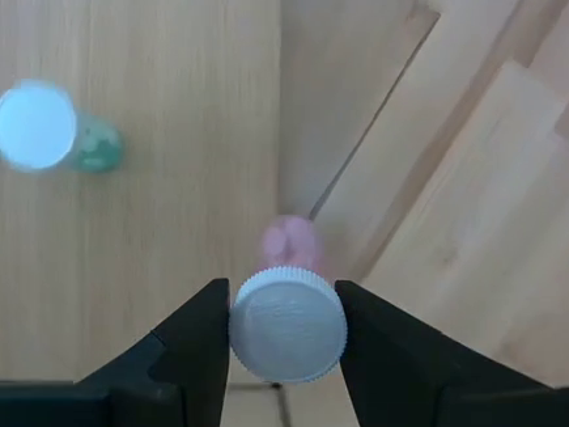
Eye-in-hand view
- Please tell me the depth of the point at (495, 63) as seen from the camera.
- Depth: 245 mm.
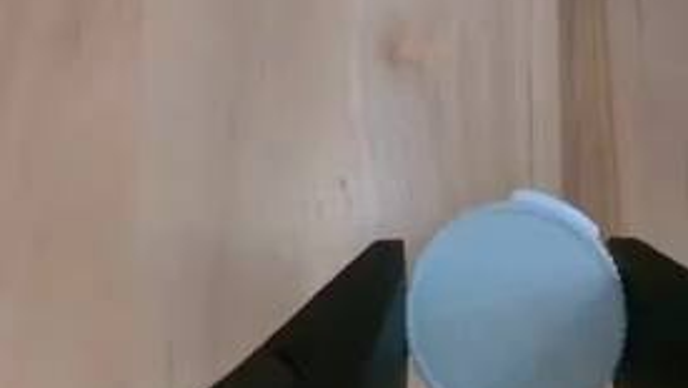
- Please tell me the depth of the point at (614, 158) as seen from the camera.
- Depth: 160 mm.
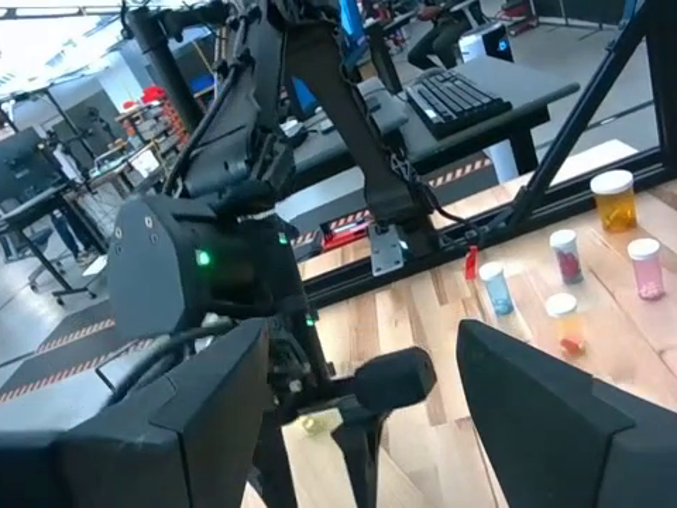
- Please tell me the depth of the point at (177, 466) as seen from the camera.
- Depth: 56 mm.
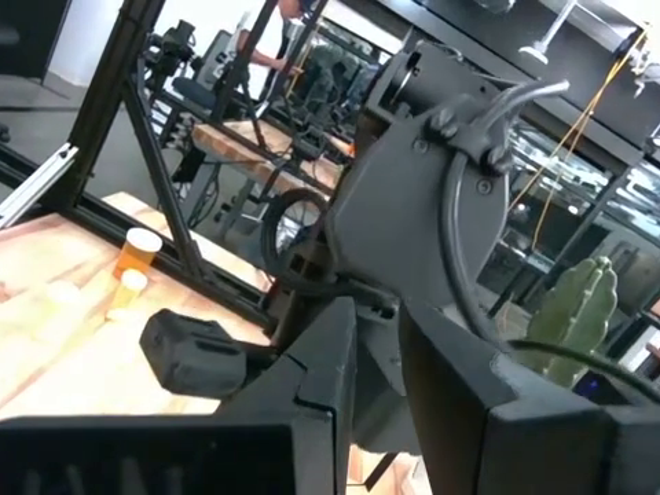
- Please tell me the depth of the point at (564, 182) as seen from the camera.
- Depth: 4293 mm.
